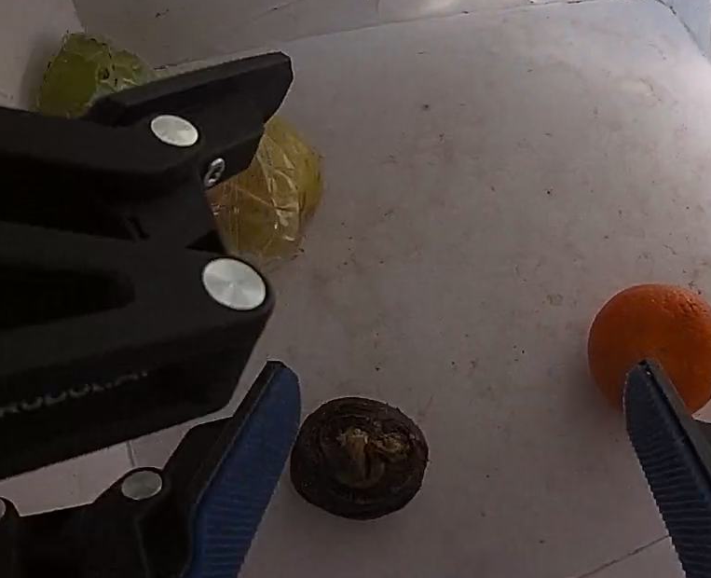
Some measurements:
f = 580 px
Give the depth of the point at (593,410) relative to the camera. I need it in metres.
0.182 m
Could you tell me how far apart the point at (349,199) and the point at (337,131) really are (metres)?
0.032 m
Which is closest to the camera between the point at (635,515) and the point at (411,81)?
The point at (635,515)
